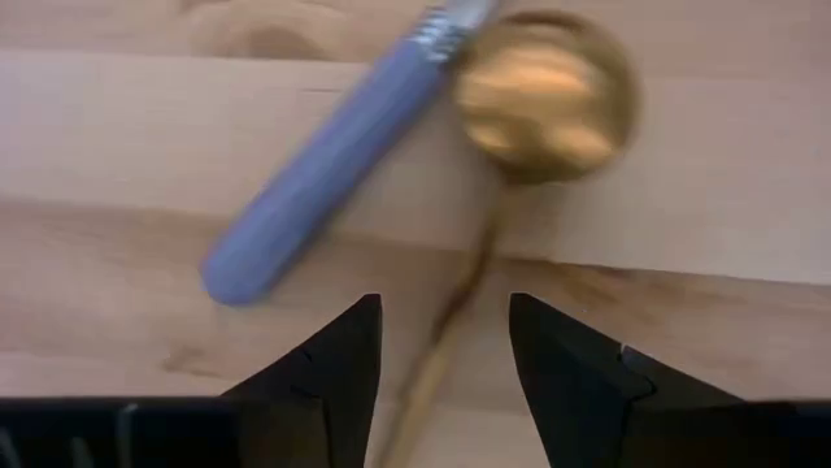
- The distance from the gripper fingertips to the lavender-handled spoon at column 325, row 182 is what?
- ~0.045 m
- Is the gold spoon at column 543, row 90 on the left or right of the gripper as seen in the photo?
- right
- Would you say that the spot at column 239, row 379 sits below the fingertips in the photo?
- yes
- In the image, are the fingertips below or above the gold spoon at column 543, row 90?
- below
